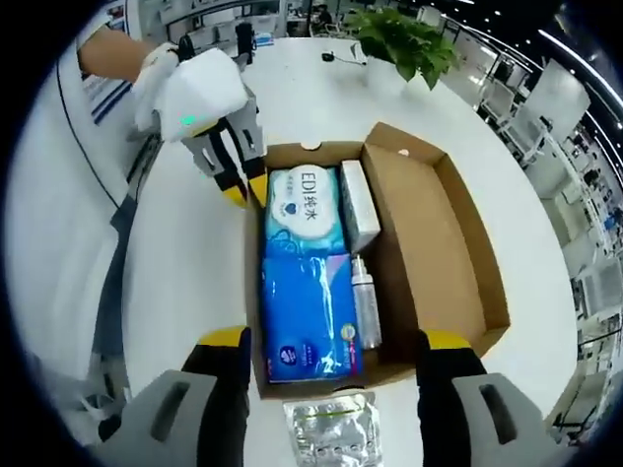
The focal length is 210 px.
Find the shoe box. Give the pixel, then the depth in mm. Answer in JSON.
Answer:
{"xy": [430, 244], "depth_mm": 216}

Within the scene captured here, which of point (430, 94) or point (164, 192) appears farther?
point (430, 94)

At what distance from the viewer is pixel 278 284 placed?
0.683 ft

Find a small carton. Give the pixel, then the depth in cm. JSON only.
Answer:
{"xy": [359, 205], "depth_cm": 24.7}

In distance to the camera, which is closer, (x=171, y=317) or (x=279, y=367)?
(x=279, y=367)

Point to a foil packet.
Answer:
(333, 433)

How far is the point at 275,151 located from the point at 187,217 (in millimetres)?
188

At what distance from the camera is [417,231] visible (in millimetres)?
218

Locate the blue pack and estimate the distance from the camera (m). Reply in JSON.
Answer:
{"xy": [307, 318], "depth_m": 0.191}

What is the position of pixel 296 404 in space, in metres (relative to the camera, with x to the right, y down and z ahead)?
(-0.024, 0.212, 0.194)

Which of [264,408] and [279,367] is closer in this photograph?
[279,367]

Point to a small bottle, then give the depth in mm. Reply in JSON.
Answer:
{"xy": [365, 299], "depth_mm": 229}

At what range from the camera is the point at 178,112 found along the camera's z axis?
93mm

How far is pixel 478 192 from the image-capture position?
36.7 cm

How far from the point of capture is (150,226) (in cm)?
30.1

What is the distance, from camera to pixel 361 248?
267 mm

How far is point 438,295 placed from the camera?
188 millimetres

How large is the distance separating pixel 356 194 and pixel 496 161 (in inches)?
23.87

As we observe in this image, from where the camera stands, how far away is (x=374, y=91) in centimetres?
54.9

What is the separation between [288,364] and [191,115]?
0.710ft

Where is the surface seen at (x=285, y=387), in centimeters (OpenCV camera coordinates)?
(-2.7, 14.2, 15.2)

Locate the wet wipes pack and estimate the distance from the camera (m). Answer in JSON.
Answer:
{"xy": [304, 210], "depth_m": 0.245}

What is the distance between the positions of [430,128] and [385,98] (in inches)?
7.05
